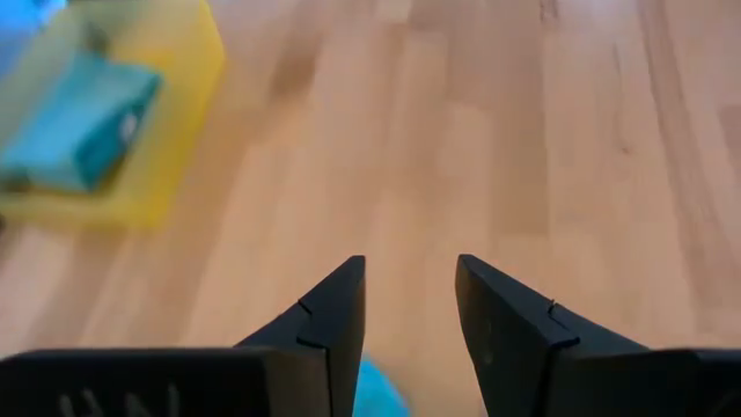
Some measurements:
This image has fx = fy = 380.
Relative to the gripper, is the light teal microfiber towel at (71,143) on the left? yes
Along the approach axis only, how far from the fingertips to the light teal microfiber towel at (71,143)? A rough figure will do. Roughly 0.25 m.
